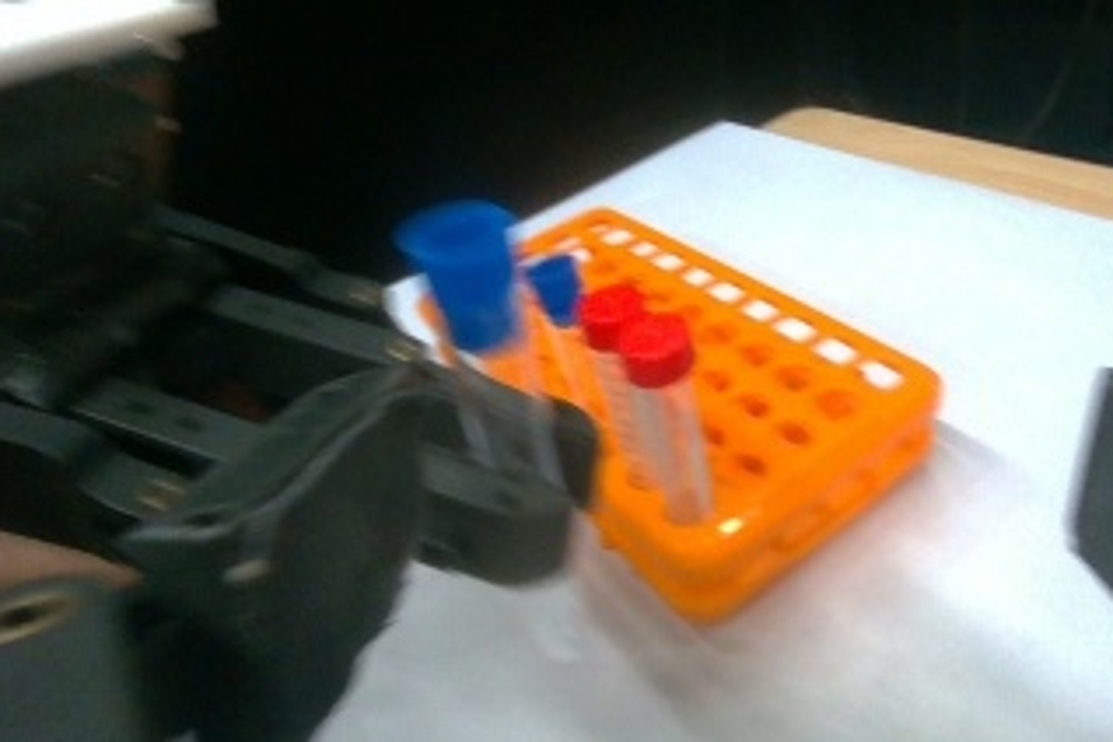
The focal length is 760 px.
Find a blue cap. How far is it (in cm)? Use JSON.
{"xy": [453, 232], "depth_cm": 11.7}
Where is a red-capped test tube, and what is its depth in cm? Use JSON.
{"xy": [652, 344], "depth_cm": 19.8}
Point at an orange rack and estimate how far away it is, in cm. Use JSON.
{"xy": [817, 404], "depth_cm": 28.0}
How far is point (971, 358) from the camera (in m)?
0.352
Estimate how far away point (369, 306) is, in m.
0.169
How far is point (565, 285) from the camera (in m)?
0.230
